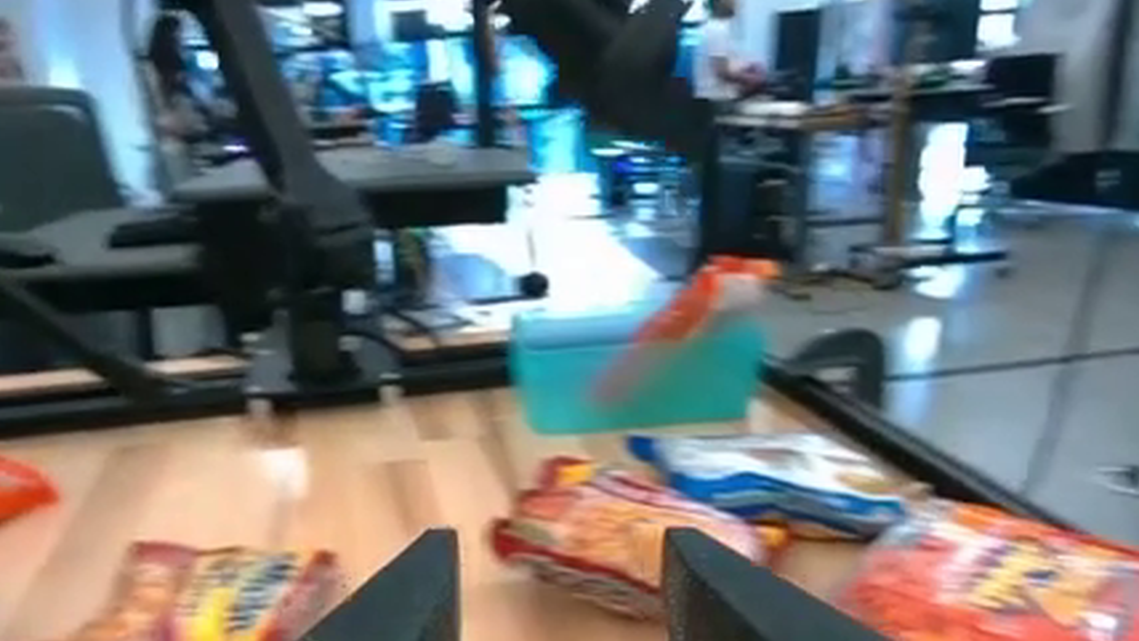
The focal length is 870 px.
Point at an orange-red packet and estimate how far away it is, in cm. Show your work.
Pixel: (586, 525)
Endpoints: (611, 607), (656, 484)
Apparent size = sqrt((656 - 611)^2 + (607 - 484)^2) = 131 px
Actual size ≈ 6.5 cm
Depth = focal length * actual size / apparent size = 870 * 6.5 / 131 = 43.2 cm
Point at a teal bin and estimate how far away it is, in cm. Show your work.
Pixel: (698, 381)
Endpoints: (515, 375), (762, 358)
Apparent size = sqrt((762 - 515)^2 + (375 - 358)^2) = 248 px
Actual size ≈ 18.3 cm
Depth = focal length * actual size / apparent size = 870 * 18.3 / 248 = 64.2 cm
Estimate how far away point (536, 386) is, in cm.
63.5
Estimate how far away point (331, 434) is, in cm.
66.0
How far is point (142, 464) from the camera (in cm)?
62.0
